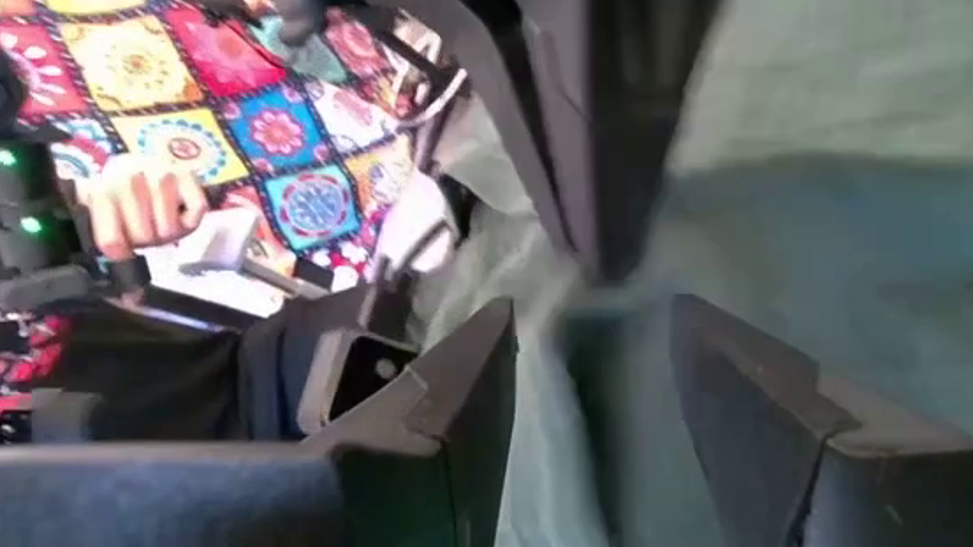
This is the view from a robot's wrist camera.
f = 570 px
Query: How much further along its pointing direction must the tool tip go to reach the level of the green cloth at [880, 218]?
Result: 5.6 cm
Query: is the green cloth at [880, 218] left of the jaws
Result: nope
